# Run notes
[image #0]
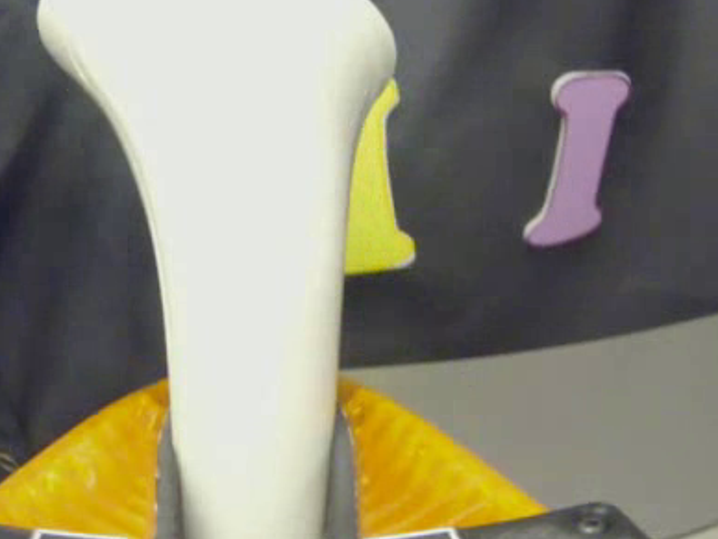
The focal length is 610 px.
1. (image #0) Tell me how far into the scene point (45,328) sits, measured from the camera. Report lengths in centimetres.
30.8
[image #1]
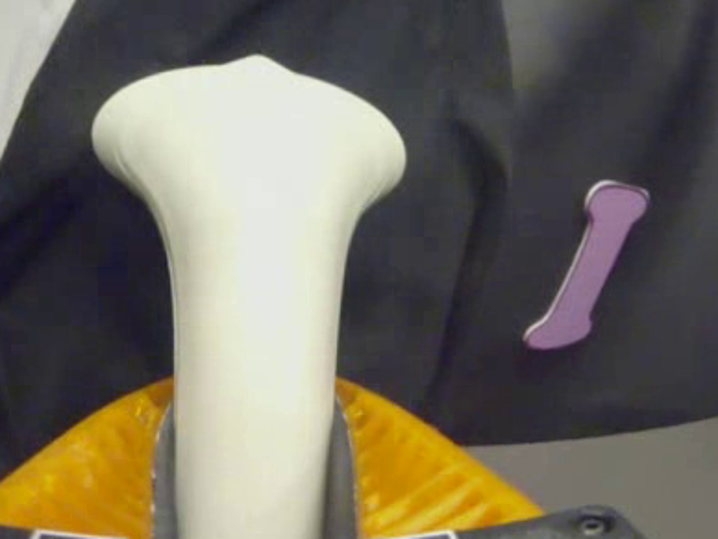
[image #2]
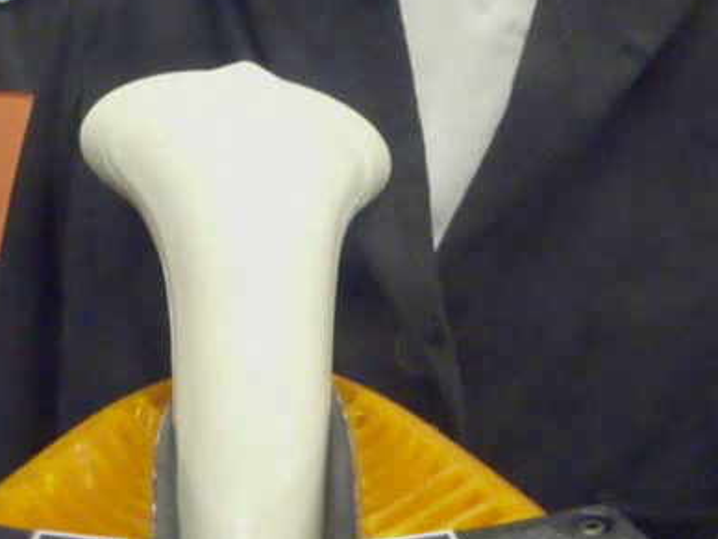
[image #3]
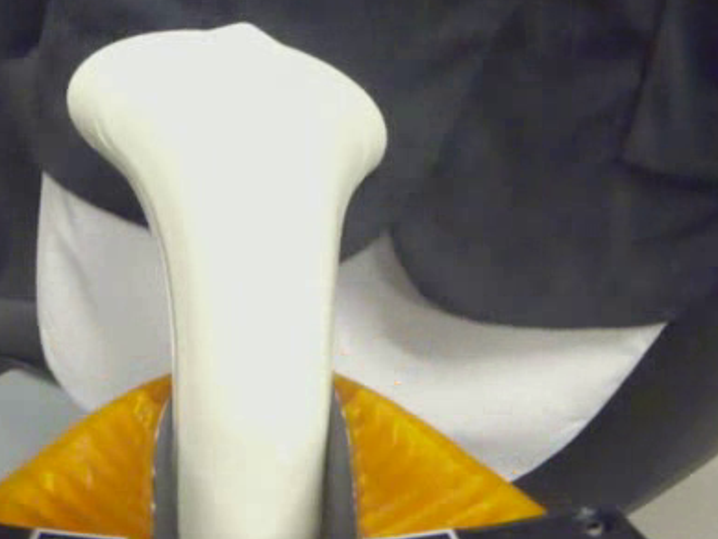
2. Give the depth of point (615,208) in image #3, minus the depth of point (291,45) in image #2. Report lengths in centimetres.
4.5
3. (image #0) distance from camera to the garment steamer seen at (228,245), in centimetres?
12.2
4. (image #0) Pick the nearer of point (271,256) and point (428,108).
point (271,256)
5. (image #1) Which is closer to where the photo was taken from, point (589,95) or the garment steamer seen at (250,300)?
garment steamer seen at (250,300)
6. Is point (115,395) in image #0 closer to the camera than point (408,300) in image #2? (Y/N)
N.
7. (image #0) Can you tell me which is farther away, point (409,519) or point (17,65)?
point (17,65)
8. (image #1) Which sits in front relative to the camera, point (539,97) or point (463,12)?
point (463,12)
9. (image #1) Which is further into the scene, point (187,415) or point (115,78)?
point (115,78)
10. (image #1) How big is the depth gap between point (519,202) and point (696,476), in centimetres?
27.5
